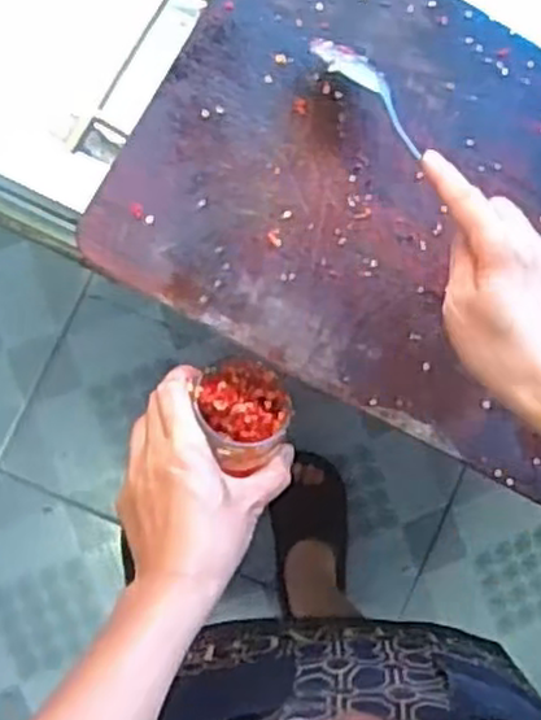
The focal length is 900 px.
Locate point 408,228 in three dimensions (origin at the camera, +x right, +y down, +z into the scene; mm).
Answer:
(84, -80, 539)

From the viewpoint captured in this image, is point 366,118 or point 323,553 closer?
point 366,118

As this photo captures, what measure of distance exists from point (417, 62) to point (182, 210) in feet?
0.56

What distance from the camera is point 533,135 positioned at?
544mm

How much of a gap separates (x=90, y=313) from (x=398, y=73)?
86.5 cm

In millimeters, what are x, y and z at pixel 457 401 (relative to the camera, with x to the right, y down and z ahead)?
(114, 25, 541)

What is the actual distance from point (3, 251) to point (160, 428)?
33.80 inches

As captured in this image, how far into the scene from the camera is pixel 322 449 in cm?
128.2

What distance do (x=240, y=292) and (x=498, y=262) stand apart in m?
0.16

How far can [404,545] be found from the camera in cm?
132.4

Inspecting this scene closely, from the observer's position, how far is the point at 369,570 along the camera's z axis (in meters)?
1.31

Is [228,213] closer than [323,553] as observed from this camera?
Yes

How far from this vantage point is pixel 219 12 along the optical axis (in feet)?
1.76

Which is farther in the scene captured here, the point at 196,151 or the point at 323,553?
the point at 323,553

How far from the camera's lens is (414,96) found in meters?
0.54

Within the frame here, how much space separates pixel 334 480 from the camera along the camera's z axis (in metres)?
1.29

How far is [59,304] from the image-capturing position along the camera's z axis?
52.34 inches

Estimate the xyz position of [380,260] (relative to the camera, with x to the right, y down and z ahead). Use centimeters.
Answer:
(6.7, -6.1, 53.9)

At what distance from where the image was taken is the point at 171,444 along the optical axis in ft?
1.74

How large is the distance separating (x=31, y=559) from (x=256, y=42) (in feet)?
3.14

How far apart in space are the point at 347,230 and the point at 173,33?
16.2cm
